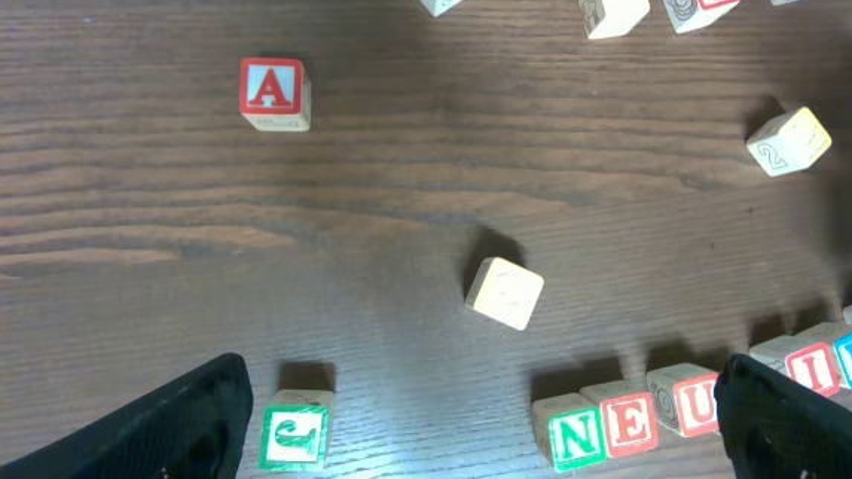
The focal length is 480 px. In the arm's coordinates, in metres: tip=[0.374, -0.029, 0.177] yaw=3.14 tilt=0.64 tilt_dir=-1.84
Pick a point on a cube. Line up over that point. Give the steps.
Cube: at (275, 88)
Where the gripper would land: (414, 319)
Offset right in the image: about -0.075 m
Offset up in the image: about 0.116 m
Image right, in the arm's axes = (cos(yaw), sin(yaw)) = (cos(3.14), sin(3.14)) = (-1.000, 0.002)
Image up, in the arm's axes = (-sin(yaw), cos(yaw)) = (-0.002, -1.000)
Move = offset right * image right + offset up * image up = -0.075 * (-1.000, 0.002) + 0.116 * (-0.002, -1.000) = (0.075, -0.116) m
Target = tip + move = (0.374, -0.029) + (0.075, -0.116) = (0.449, -0.145) m
Length of the move = sqrt(0.075^2 + (-0.116)^2) = 0.138 m
Already lined up (within 0.02 m)? 0.138 >= 0.02, so no
